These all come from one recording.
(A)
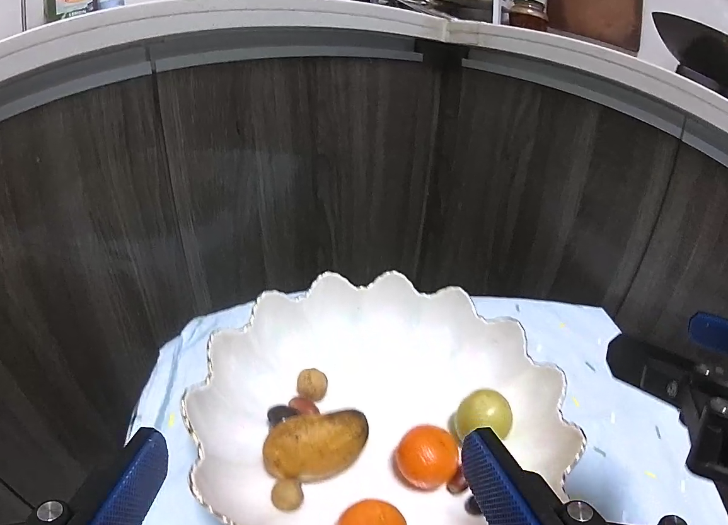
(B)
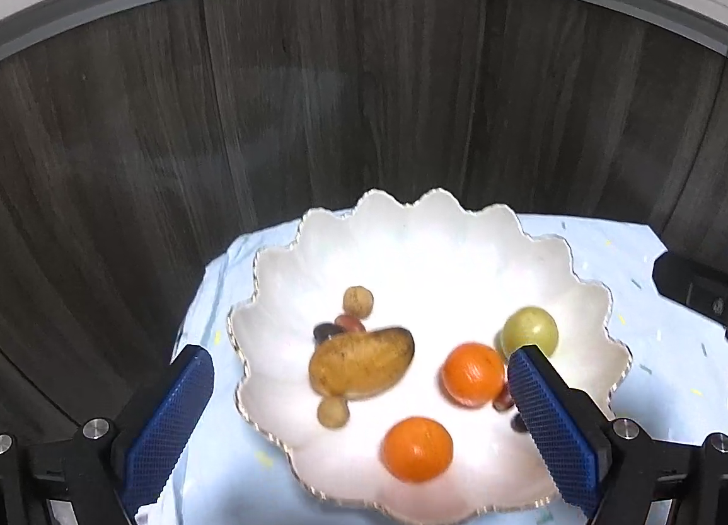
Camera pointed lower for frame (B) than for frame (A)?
yes
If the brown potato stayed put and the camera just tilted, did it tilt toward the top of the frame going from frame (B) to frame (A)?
yes
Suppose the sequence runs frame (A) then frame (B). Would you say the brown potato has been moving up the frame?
yes
